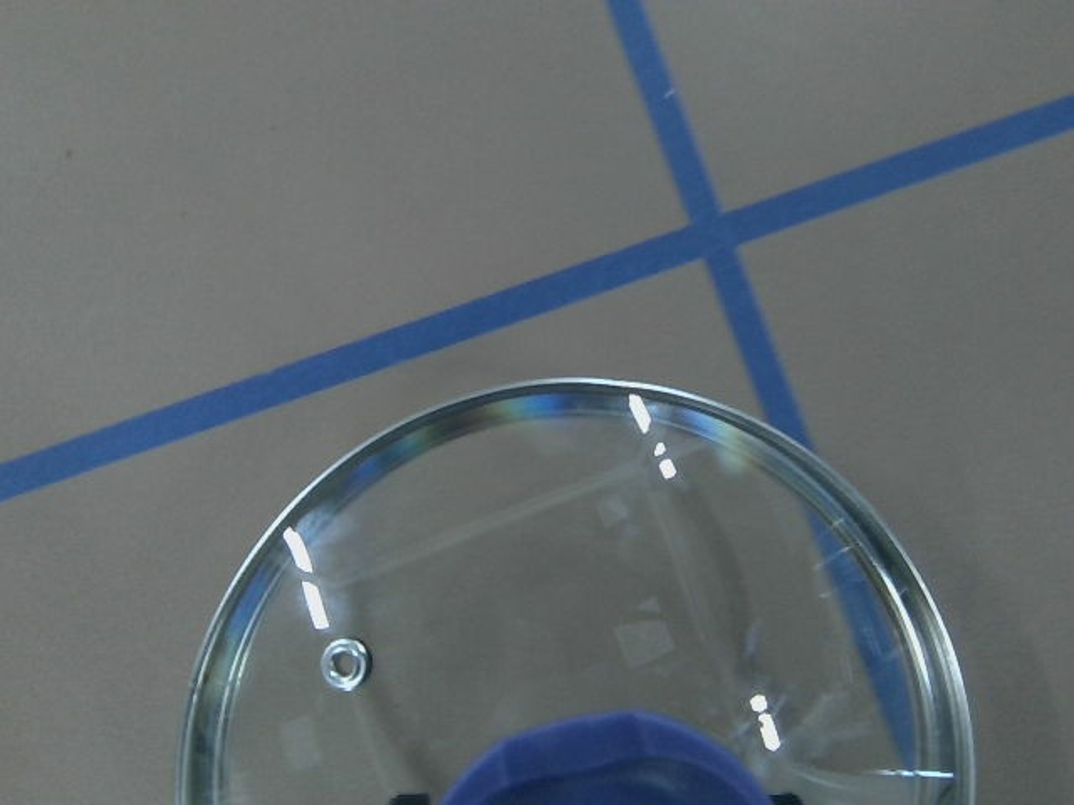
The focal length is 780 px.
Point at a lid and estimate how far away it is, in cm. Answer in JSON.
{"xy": [557, 552], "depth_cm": 20.9}
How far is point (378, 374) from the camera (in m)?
0.22
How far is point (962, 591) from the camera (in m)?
0.22
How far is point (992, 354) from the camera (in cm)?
22.5
